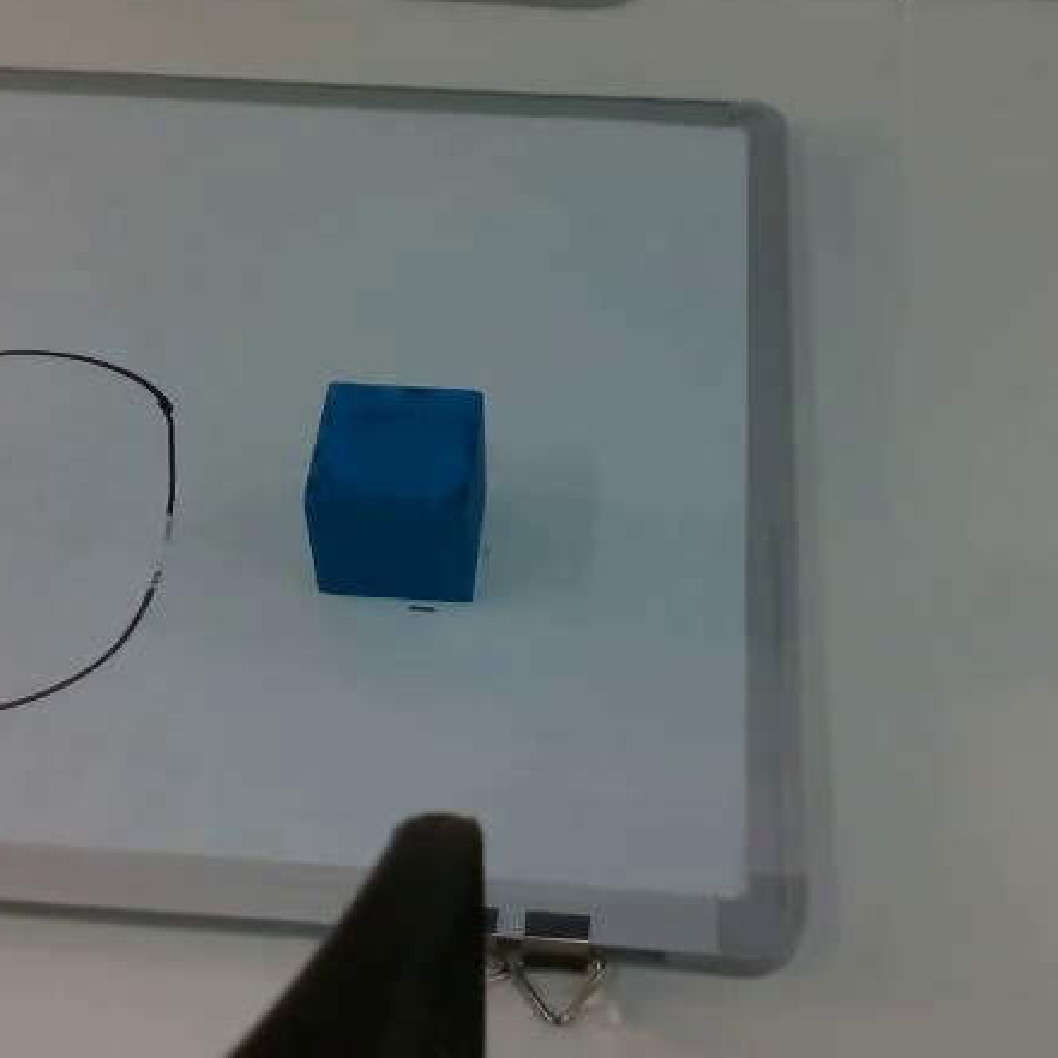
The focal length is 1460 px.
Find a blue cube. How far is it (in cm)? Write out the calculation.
Pixel: (397, 469)
Edge pixels: (388, 596), (401, 388)
Span in pixels = √((401 − 388)² + (596 − 388)²) = 208 px
Real span ≈ 6.6 cm
Depth = focal length × real span / span in pixels = 1460 × 6.6 / 208 = 46.3 cm
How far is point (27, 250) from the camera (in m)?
0.580
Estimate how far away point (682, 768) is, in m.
0.427
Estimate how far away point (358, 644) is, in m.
0.457
